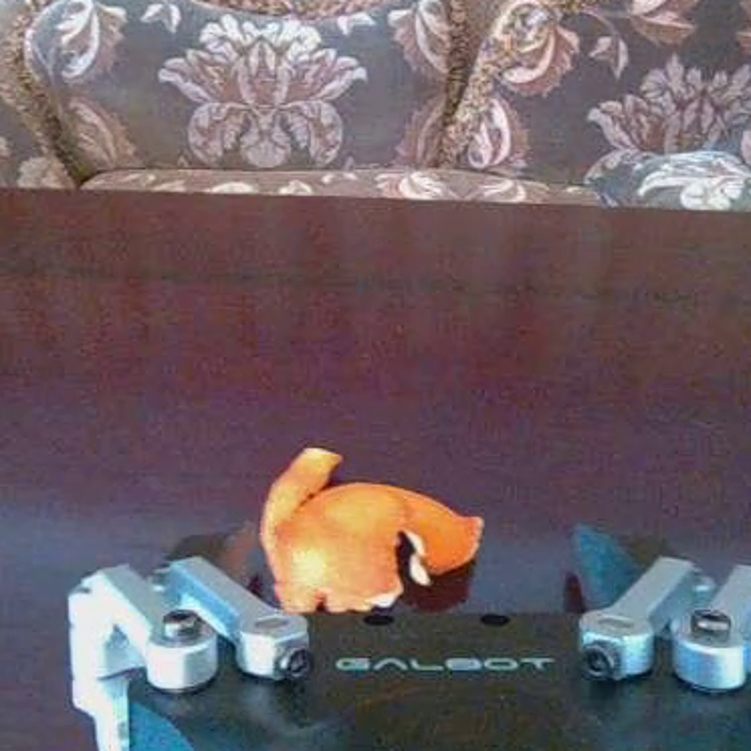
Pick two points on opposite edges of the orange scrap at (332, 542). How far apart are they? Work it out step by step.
True span ≈ 5.2 cm
Opposite edges: (262, 511), (428, 585)
Apparent span = √((428 − 262)² + (585 − 511)²) = 182 px
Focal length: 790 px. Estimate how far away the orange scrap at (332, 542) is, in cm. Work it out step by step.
Depth = focal length × true span ÷ apparent span = 790 × 5.2 ÷ 182 = 22.6 cm
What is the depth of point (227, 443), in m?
0.258
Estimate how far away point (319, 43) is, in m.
1.239
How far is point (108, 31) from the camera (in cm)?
120.1
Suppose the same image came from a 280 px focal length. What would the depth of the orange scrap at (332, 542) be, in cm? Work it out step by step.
Depth = focal length × true span ÷ apparent span = 280 × 5.2 ÷ 182 = 8.0 cm
